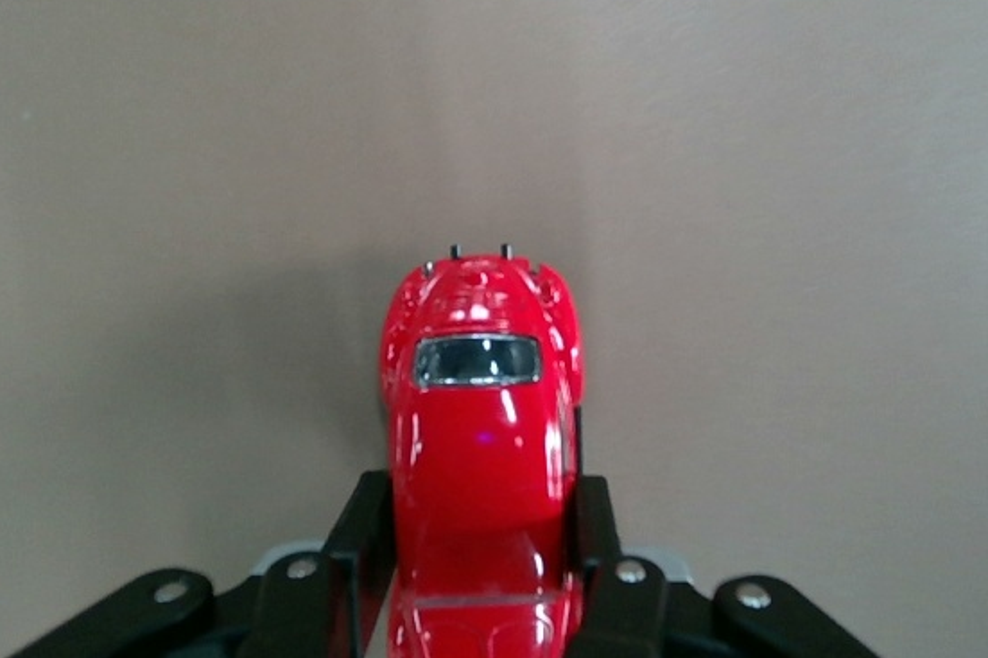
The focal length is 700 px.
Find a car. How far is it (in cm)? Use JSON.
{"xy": [483, 372], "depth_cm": 13.5}
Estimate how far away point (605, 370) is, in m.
0.179
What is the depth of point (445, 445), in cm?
13.3
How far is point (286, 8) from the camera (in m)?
0.174
